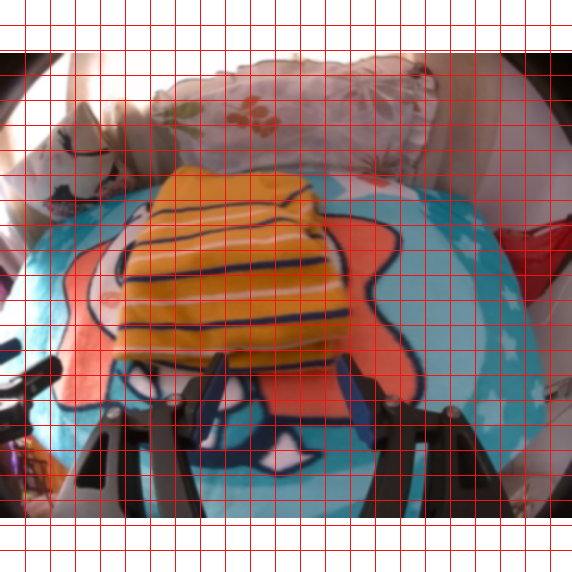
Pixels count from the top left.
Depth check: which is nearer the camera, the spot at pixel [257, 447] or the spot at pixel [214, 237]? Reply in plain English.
In this photo, of the spot at pixel [257, 447] and the spot at pixel [214, 237], the one closer to the camera is the spot at pixel [257, 447].
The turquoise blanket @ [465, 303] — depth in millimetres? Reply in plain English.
In this image, the depth of the turquoise blanket @ [465, 303] is roughly 195mm.
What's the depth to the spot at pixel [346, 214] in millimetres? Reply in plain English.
Looking through the camera, the spot at pixel [346, 214] is about 270mm away.
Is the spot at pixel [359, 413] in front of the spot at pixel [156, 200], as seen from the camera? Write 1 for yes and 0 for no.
1
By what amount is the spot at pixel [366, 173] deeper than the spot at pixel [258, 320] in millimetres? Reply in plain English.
From the camera, the spot at pixel [366, 173] is more distant than the spot at pixel [258, 320] by 188mm.
